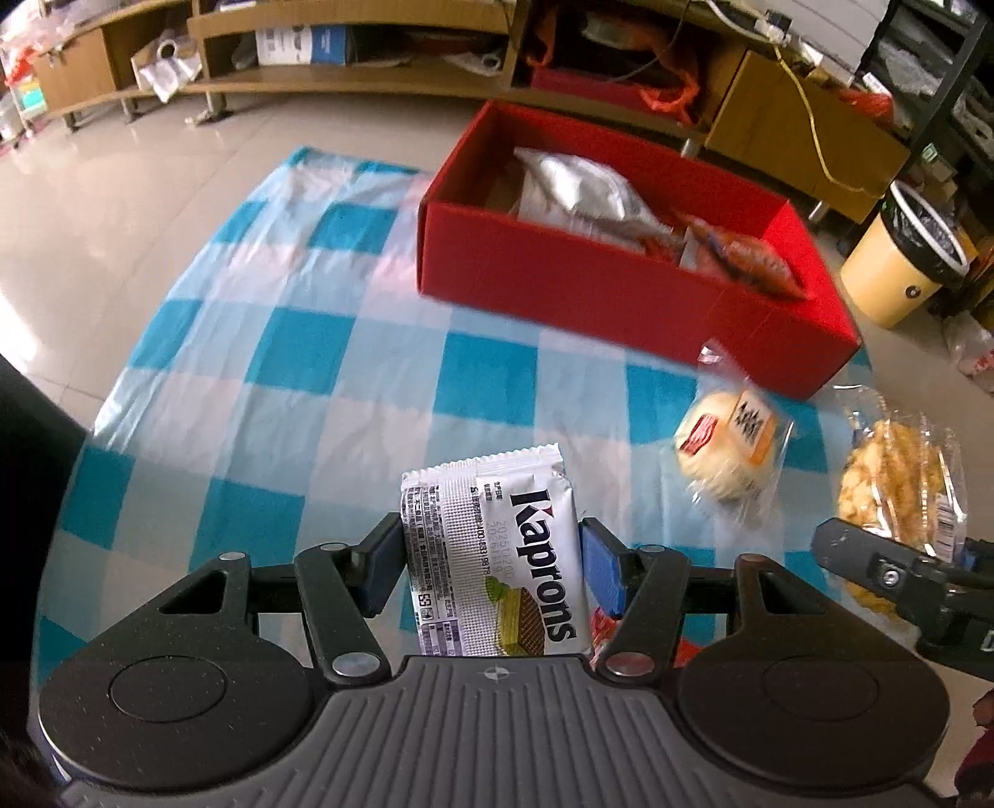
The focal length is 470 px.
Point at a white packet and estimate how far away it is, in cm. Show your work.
Position in the image: (495, 568)
Edges: (409, 568), (579, 546)
Apparent size = sqrt((579 - 409)**2 + (568 - 546)**2) = 171 px
True size ~ 5.3 cm
Depth = focal length * true size / apparent size = 470 * 5.3 / 171 = 14.6 cm
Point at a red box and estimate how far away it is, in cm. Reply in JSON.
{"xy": [478, 257], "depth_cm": 24.4}
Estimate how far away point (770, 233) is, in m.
0.350
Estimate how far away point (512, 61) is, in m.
0.676
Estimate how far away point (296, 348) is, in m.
0.251
